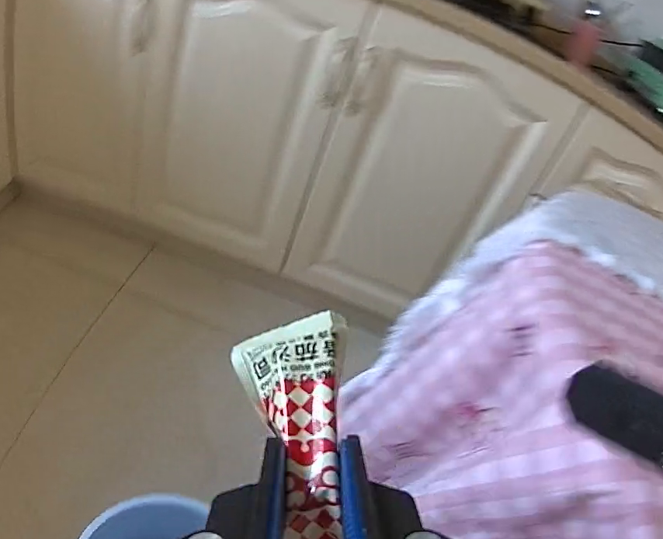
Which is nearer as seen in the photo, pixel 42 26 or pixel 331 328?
pixel 331 328

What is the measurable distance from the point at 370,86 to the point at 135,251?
2.398 feet

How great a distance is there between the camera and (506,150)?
83.7 cm

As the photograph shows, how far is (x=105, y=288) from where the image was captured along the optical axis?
1057 mm

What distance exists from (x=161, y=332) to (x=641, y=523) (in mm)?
1001

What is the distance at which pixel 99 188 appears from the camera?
1.105 m

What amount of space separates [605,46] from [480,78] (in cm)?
66.9

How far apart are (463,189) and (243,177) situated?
45.6 centimetres

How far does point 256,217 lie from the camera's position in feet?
3.500

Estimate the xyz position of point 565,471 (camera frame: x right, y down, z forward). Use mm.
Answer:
(123, 100, 210)

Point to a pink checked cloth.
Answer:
[577,357]

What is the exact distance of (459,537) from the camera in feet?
0.856

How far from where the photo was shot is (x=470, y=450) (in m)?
0.310

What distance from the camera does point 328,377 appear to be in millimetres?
128

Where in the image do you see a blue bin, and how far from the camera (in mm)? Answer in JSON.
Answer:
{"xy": [126, 520], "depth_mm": 513}

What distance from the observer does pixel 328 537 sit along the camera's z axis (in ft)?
0.325

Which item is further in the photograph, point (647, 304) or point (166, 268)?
point (166, 268)

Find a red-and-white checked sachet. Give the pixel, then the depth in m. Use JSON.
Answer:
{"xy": [301, 388], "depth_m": 0.128}

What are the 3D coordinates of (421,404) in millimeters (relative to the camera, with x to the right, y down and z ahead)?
(68, 100, 347)

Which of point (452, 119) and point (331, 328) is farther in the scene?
point (452, 119)
